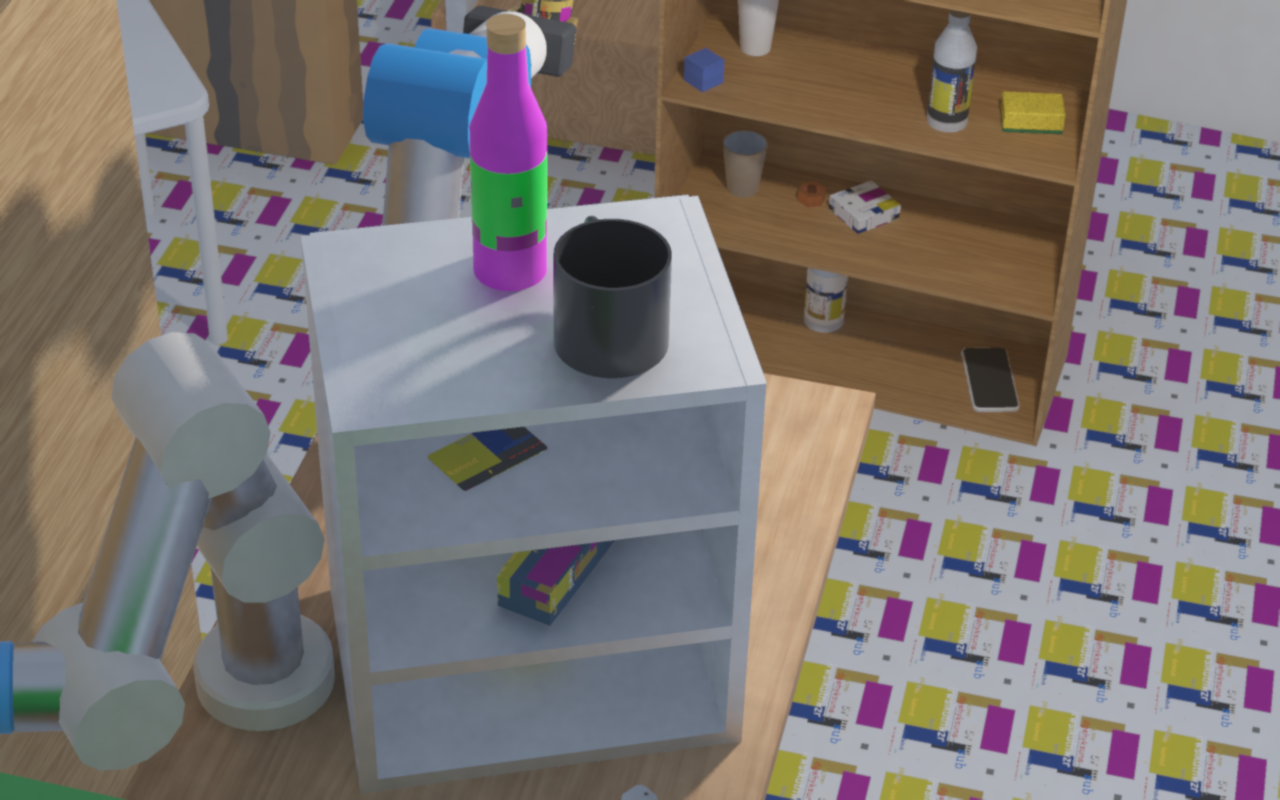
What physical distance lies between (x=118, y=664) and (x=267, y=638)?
0.212 meters

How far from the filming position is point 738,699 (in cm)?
216.2

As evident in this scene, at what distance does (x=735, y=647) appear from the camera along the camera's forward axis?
2.119 meters

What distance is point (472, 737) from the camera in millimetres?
2176

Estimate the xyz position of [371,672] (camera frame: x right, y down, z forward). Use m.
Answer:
(-0.220, 0.223, 2.053)

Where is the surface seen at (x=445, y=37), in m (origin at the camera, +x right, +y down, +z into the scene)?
(-0.188, -0.351, 2.430)

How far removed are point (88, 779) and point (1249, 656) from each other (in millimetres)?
1656

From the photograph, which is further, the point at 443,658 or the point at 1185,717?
the point at 1185,717

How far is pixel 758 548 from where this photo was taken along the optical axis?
7.825ft

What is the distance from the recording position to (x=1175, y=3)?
4424mm

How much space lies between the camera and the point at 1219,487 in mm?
3818

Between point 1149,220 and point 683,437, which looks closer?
point 683,437

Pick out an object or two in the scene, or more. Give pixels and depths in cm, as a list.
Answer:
- mug (611,316): 189.5 cm

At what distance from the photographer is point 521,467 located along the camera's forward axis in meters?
2.050

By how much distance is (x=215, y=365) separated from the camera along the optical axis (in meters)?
1.999

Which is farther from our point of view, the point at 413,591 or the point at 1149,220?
the point at 1149,220

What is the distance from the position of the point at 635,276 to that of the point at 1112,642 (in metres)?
1.782

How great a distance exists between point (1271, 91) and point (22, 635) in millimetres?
2715
